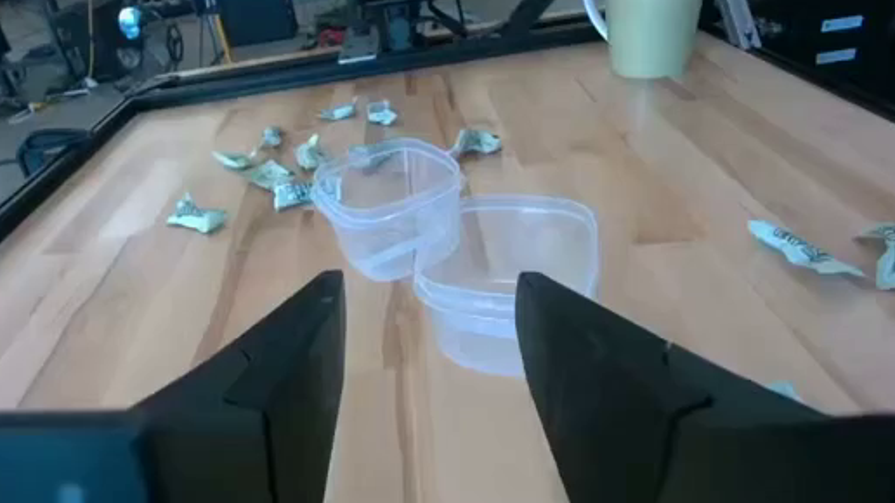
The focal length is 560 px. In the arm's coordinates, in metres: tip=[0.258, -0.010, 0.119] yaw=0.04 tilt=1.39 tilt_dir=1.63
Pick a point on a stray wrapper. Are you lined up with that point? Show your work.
Stray wrapper: pixel (802, 252)
Going straight down, the gripper lands: below the image
Offset right in the image ≈ 0.164 m
Offset up in the image ≈ 0.117 m
Image right, in the arm's axes = (cos(yaw), sin(yaw)) = (cos(0.04), sin(0.04)) = (0.999, 0.040)
Image up, in the arm's axes = (-sin(yaw), cos(yaw)) = (-0.040, 0.999)
Move = offset right × image right + offset up × image up = 0.164 × (0.999, 0.040) + 0.117 × (-0.040, 0.999) = (0.159, 0.123) m
New position = tip + move = (0.258, -0.010) + (0.159, 0.123) = (0.417, 0.113) m
Distance to move = √(0.159² + 0.123²) = 0.201 m
Lined up (within 0.02 m)? 0.201 ≥ 0.02, so no
